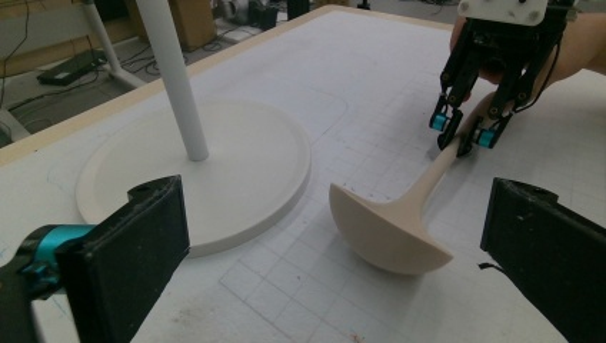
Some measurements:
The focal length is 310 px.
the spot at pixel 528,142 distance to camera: 0.32m
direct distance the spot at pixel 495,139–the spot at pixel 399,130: 0.09m
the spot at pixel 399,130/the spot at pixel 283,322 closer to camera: the spot at pixel 283,322
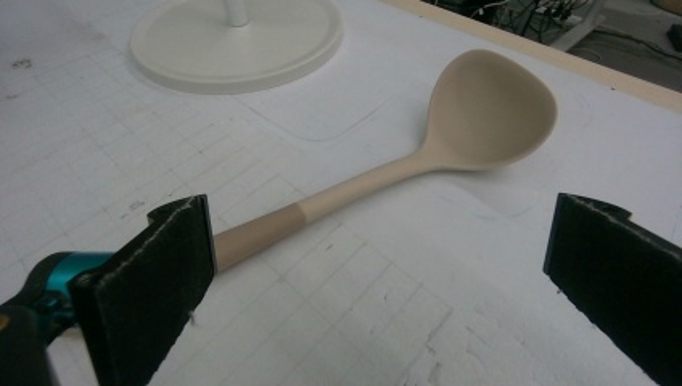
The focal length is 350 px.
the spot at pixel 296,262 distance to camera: 0.19m
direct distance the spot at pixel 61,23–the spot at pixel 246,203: 0.35m
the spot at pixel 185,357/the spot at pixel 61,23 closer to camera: the spot at pixel 185,357
